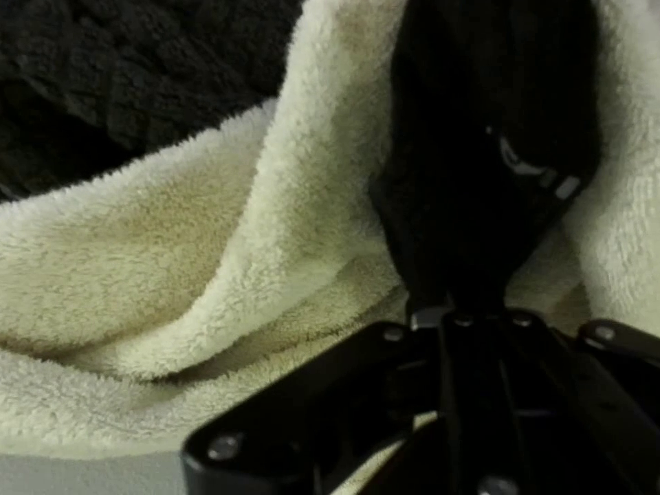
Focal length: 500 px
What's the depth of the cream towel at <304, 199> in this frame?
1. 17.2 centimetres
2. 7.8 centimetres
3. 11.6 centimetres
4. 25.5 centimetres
1.
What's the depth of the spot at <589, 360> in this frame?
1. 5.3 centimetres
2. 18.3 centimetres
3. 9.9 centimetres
3.
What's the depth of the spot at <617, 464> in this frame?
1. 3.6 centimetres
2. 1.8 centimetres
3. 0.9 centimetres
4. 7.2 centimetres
4.
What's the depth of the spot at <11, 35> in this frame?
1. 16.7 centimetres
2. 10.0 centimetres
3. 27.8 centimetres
1.
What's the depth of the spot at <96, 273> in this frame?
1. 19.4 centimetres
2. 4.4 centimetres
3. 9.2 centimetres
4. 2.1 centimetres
1.
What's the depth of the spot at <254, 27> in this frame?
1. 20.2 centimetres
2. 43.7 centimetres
1.
